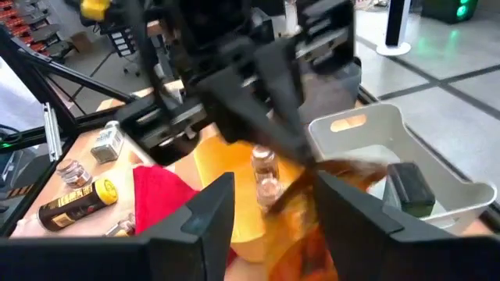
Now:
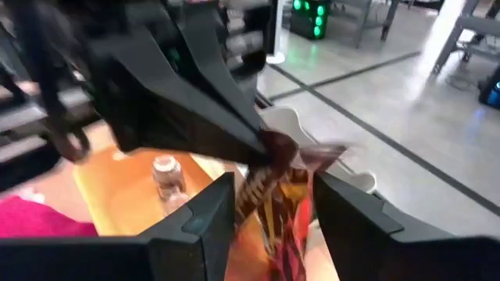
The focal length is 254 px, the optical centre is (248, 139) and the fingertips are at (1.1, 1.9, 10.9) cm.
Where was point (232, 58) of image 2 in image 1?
[315, 57]
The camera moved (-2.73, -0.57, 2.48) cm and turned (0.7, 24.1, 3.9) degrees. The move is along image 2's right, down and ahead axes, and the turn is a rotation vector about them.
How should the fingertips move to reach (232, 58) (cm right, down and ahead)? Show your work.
Match in image 1: (315, 57)
Lens distortion: small
With the camera's turn undone = (315, 57) rotated by (-0.7, -24.1, -3.9) degrees = (201, 61)
Disparity in x = 201 - 232 = -31 px
Pixels from centre = 201 - 248 = -47 px
Depth = (focal length * move right - pixels from centre * move ahead) / disparity = (254 * (-2.73) - (-47) * 2.48) / (-31) = (-693.42 - (-116.56)) / (-31) = -576.86 / (-31) = 18.6 cm
Right of the camera = (x - centre x) * depth / focal length = (232 - 248) * 18.6 / 254 = -1.2 cm
Down from the camera = (y - centre y) * depth / focal length = (58 - 139) * 18.6 / 254 = -5.9 cm
From the fingertips = (right, down, depth) - fingertips = (-1.2, -5.9, 18.6) - (1.1, 1.9, 10.9) = (-2.3, -7.8, 7.7) cm
Is that point where the fingertips would close? no
